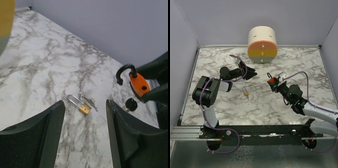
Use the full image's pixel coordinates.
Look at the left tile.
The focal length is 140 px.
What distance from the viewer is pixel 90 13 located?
0.683m

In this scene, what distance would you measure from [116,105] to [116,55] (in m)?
0.672

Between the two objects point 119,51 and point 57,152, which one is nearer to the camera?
point 57,152

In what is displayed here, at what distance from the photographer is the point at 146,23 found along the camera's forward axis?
2.074ft

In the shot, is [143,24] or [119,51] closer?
[143,24]

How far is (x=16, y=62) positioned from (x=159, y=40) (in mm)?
634

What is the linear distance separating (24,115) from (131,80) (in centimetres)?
22.6

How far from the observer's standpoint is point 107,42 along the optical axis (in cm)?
73.1

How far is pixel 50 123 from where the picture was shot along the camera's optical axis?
95 mm

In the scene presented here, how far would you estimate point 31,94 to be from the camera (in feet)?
1.112

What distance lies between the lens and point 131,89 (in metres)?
0.573

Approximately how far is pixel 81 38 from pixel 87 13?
0.128 metres

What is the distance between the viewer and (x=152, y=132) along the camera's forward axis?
6.1 cm

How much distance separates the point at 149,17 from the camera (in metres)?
0.617

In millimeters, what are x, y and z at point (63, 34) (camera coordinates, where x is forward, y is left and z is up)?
(654, 97, 231)

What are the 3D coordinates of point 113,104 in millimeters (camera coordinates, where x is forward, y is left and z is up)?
(124, -27, -19)

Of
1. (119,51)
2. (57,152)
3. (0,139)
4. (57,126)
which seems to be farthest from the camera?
(119,51)
